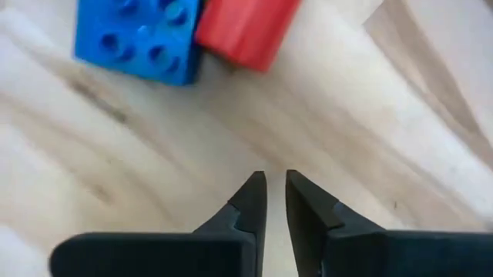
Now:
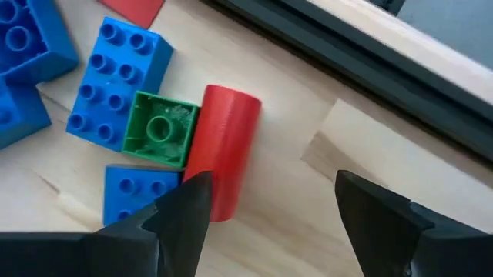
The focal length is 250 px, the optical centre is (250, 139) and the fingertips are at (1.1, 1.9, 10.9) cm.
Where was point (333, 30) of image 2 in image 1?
out of view
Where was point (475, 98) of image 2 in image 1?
out of view
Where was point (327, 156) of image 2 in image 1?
[397, 29]
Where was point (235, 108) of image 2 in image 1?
out of view
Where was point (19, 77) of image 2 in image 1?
out of view
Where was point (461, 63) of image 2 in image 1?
out of view
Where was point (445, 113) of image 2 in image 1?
out of view
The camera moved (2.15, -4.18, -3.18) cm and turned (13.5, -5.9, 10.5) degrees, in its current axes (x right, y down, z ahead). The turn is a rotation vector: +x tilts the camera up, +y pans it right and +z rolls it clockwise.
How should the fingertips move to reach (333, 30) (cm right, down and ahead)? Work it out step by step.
In image 1: out of view, so can't triangulate
Depth by eye: about 11.8 cm
Right of the camera = (x - centre x) * depth / focal length = (333 - 250) * 11.8 / 250 = 3.9 cm
Down from the camera = (y - centre y) * depth / focal length = (30 - 139) * 11.8 / 250 = -5.1 cm
Offset = (right, down, depth) - fingertips = (3.9, -5.1, 11.8) - (1.1, 1.9, 10.9) = (2.8, -7.0, 0.9) cm
Would closing now pinch that exact spot? no
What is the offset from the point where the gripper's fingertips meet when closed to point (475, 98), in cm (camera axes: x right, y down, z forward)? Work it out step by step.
In image 1: out of view, so can't triangulate
Depth by eye: about 11.4 cm
Right of the camera = (x - centre x) * depth / focal length = (475 - 250) * 11.4 / 250 = 10.3 cm
Down from the camera = (y - centre y) * depth / focal length = (98 - 139) * 11.4 / 250 = -1.9 cm
Offset = (right, down, depth) - fingertips = (10.3, -1.9, 11.4) - (1.1, 1.9, 10.9) = (9.2, -3.8, 0.5) cm
Would closing now pinch that exact spot? no
